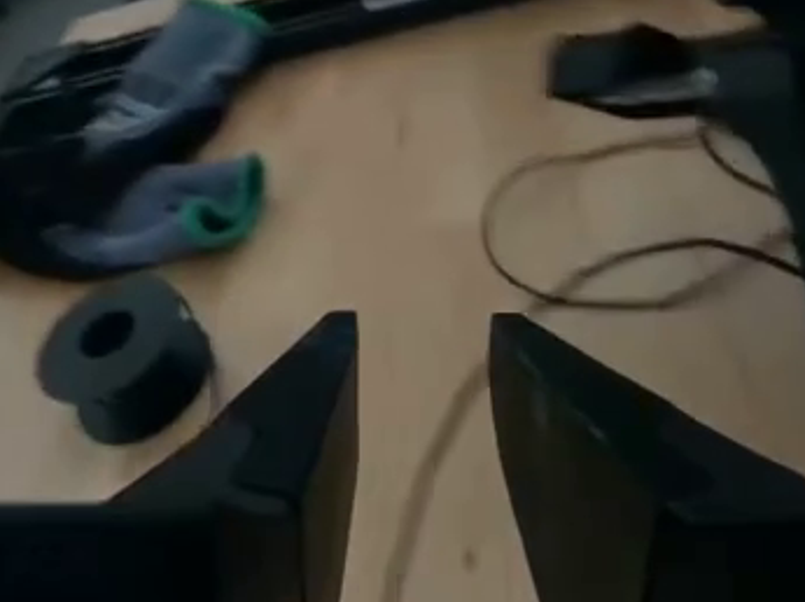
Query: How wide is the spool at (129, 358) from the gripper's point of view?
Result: 6.8 centimeters
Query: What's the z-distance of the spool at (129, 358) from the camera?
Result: 30.3 centimeters
